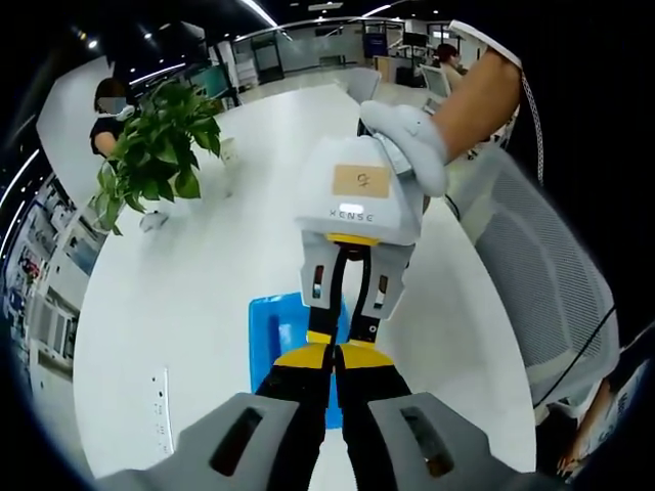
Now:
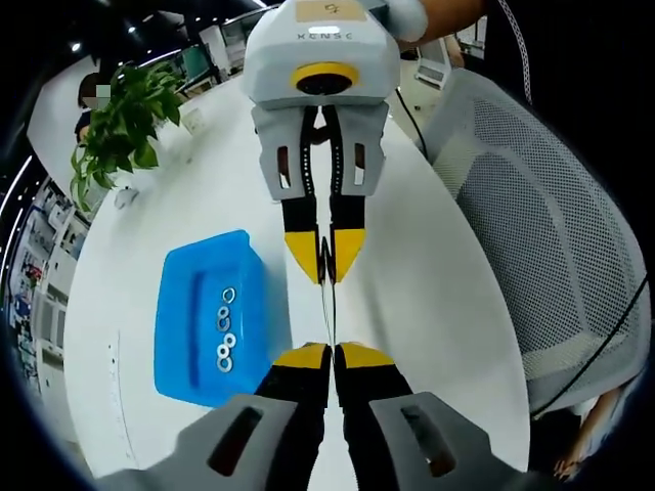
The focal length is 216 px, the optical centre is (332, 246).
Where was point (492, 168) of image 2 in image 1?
[505, 225]
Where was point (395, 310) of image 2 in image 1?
[444, 338]
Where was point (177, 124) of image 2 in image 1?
[217, 155]
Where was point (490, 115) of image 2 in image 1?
[509, 185]
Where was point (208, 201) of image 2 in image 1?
[268, 244]
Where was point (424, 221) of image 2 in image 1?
[458, 272]
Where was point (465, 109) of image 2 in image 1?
[489, 178]
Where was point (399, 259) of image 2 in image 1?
[444, 302]
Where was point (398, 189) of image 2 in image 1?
[439, 246]
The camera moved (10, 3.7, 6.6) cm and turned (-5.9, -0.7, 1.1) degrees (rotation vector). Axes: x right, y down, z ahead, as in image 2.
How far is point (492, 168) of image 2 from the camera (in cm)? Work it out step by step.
In image 1: (505, 225)
Lens distortion: too large to triangulate
Depth ~ 22.5 cm
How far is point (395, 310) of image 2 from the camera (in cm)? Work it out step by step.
In image 1: (444, 338)
Lens distortion: too large to triangulate
Depth ~ 19.4 cm
